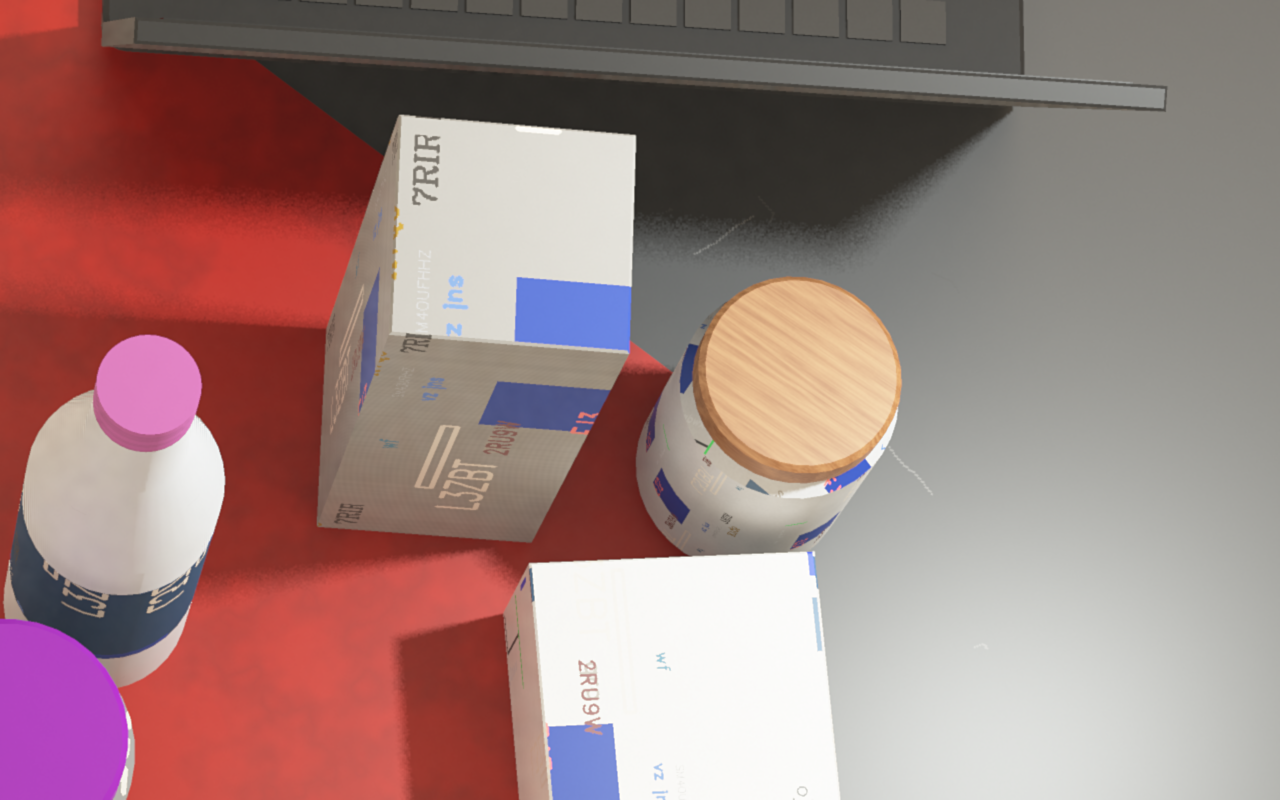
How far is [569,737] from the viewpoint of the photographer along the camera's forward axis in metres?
1.652

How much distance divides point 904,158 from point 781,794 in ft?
0.846

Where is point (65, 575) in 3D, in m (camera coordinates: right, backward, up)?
(-0.175, -1.582, -0.054)

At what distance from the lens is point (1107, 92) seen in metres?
1.606

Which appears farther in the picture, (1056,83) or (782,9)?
(782,9)

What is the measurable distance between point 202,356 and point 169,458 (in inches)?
8.84

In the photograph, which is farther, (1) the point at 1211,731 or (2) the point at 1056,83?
(1) the point at 1211,731

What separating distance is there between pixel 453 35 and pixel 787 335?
194 mm

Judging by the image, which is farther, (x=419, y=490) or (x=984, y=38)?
(x=984, y=38)

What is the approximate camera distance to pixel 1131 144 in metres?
1.816

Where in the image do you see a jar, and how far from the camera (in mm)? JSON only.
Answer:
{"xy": [769, 420], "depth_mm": 1642}

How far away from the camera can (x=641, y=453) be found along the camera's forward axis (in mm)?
1732

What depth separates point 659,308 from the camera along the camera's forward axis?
1.768 meters

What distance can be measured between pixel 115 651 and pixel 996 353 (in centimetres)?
33.3

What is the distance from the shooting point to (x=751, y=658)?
167.0 centimetres

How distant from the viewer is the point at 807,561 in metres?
1.683

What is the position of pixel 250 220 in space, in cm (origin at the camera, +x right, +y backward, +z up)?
(-13.2, -175.2, 6.1)

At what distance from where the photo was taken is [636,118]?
1.788 metres
